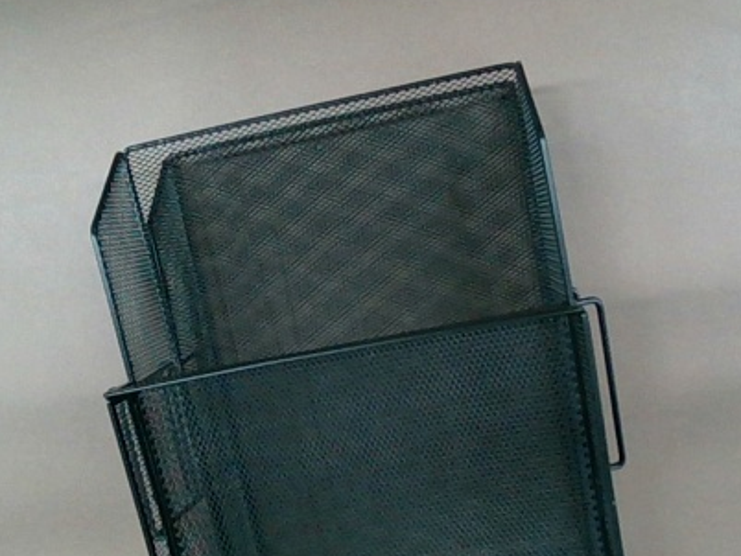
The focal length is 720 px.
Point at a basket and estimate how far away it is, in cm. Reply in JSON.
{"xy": [358, 413], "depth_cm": 51.3}
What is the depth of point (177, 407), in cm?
44.0
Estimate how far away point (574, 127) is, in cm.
47.0
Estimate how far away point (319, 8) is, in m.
0.474
